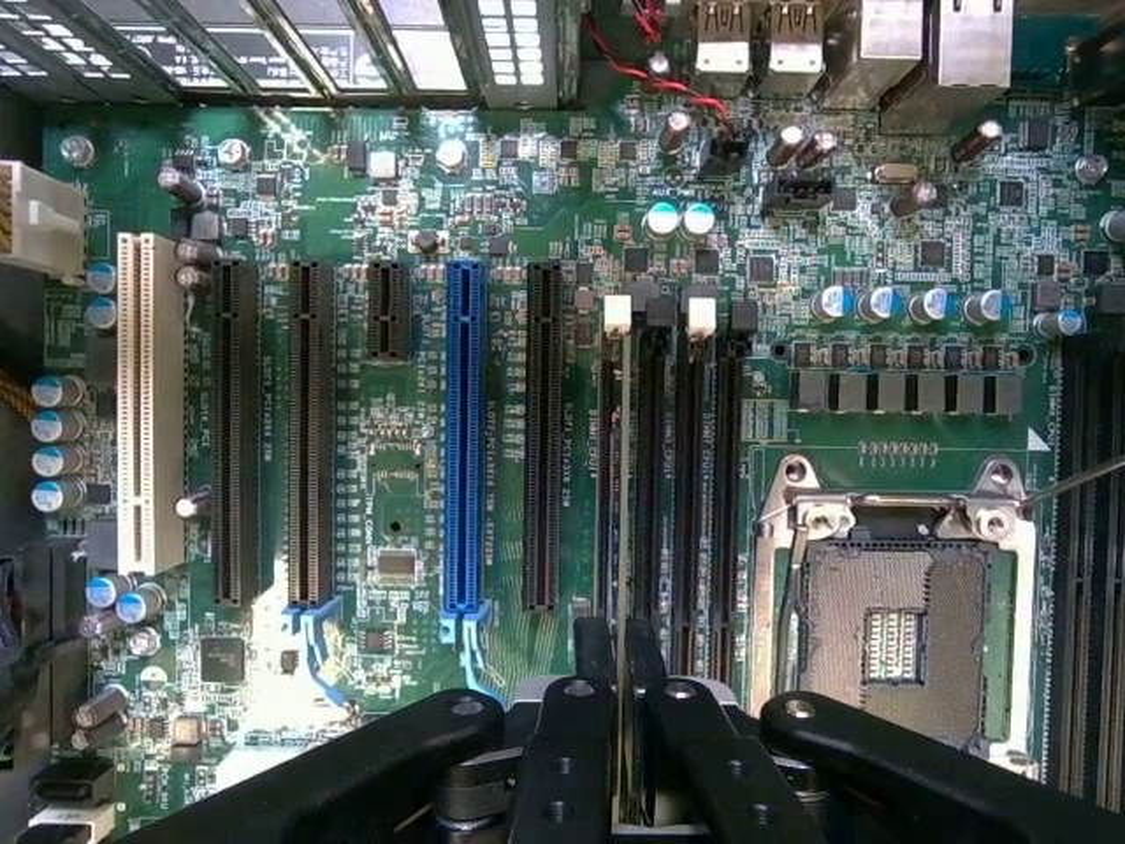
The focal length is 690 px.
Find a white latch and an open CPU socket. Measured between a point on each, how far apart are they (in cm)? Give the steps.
White latch: pixel (614, 315), depth: about 16.8 cm
Open CPU socket: pixel (895, 614), depth: about 18.5 cm
Gap across the image: about 10.9 cm
Depth gap = 18.5 - 16.8 = 1.7 cm
Straight-line distance = sqrt(gap across the image^2 + depth gap^2) = sqrt(10.9^2 + 1.7^2) = 11.0 cm
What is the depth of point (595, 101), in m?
0.18
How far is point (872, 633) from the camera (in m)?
0.19
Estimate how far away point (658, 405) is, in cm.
18.3
